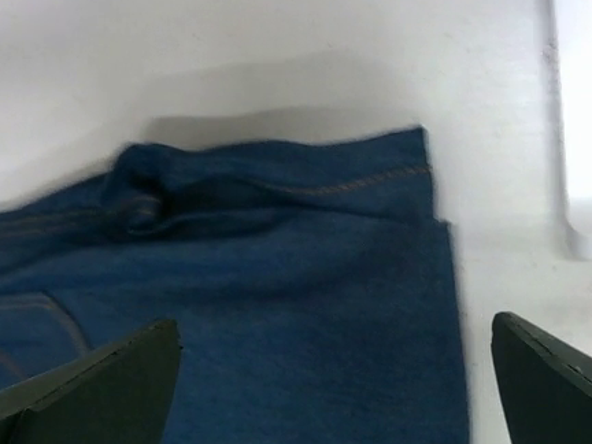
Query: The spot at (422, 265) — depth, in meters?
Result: 0.22m.
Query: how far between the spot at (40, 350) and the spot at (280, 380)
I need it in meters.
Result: 0.18m.
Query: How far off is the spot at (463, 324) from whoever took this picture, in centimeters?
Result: 24cm.
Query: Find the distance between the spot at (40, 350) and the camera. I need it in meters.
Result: 0.36m.
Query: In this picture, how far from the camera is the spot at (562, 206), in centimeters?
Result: 22cm.
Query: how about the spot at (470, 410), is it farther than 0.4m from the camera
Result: No.
